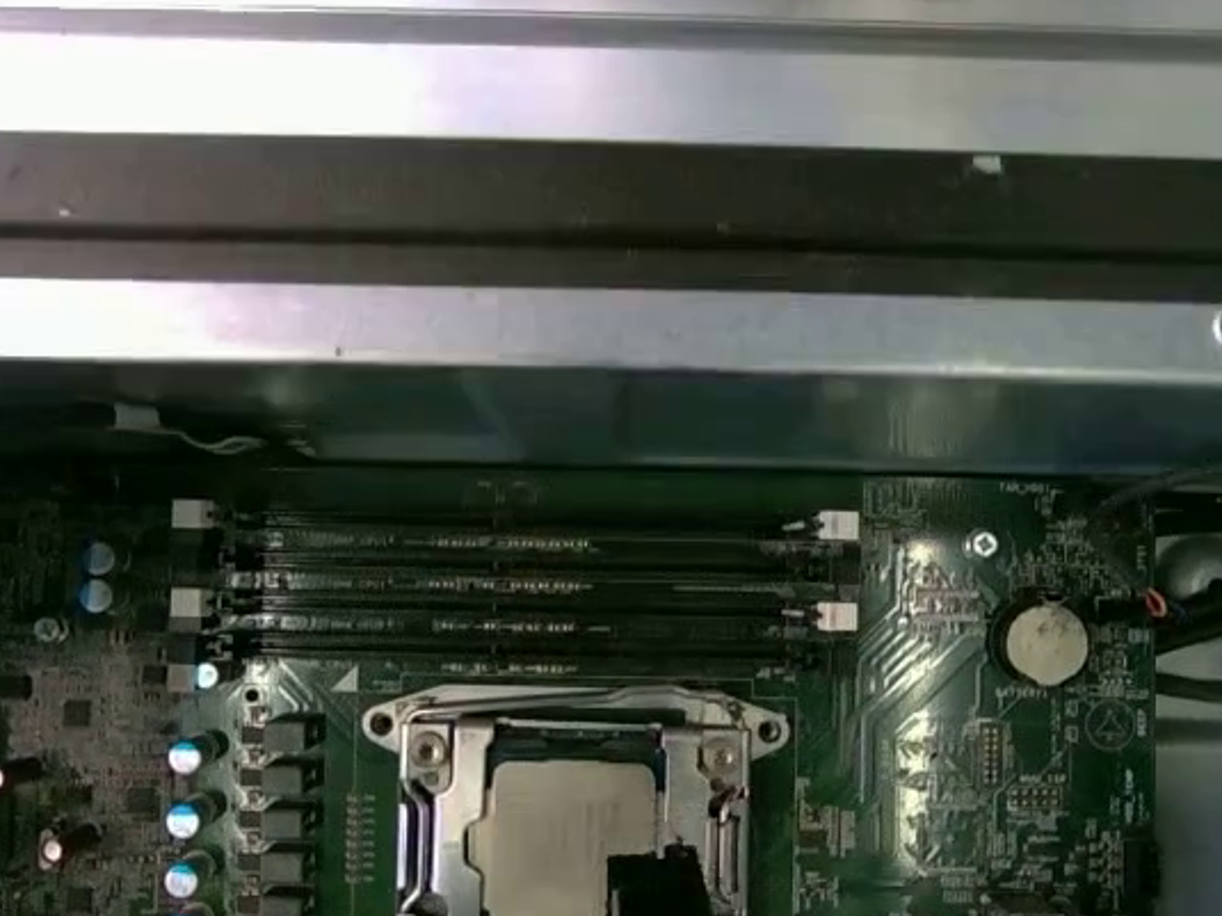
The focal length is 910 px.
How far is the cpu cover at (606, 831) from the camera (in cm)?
21.5
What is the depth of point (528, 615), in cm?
21.9
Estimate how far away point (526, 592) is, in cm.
21.9
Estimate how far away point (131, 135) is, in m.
0.07
